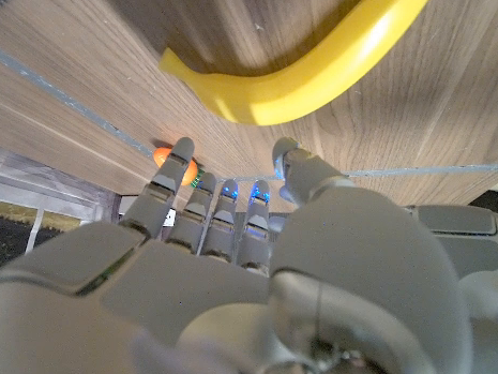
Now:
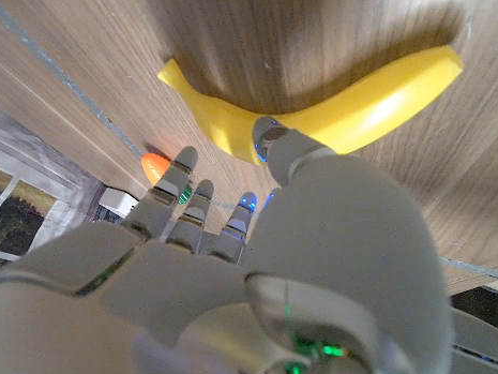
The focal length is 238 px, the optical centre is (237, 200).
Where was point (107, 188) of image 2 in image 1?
[122, 197]
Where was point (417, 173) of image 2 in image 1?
[416, 88]
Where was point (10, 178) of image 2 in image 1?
[35, 211]
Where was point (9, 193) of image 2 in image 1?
[39, 225]
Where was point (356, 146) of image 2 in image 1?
[354, 79]
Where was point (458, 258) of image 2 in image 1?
[471, 162]
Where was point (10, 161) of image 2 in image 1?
[31, 196]
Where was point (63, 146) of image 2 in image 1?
[74, 168]
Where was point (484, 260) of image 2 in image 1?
[496, 157]
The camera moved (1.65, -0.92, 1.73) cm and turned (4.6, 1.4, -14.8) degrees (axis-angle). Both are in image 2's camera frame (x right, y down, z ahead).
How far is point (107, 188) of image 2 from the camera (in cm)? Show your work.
Same point in image 1: (122, 197)
Lens distortion: small
Without the rotation = (122, 197) rotated by (-4.6, -1.4, 14.8) degrees = (117, 186)
Parallax in x = 117 − 107 = 10 px
Pixels from centre = 117 − 237 = -120 px
Depth = (focal length × move right − pixels from centre × move ahead) / parallax = (238 × 1.65 − (-120) × 1.73) / 10 = (392.7 − (-207.6)) / 10 = 600.3 / 10 = 60.0 cm
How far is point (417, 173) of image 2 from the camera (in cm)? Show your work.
Same point in image 1: (416, 88)
Lens distortion: small, but non-square pixels can throw off triangulation
Estimated depth ≈ 18.3 cm
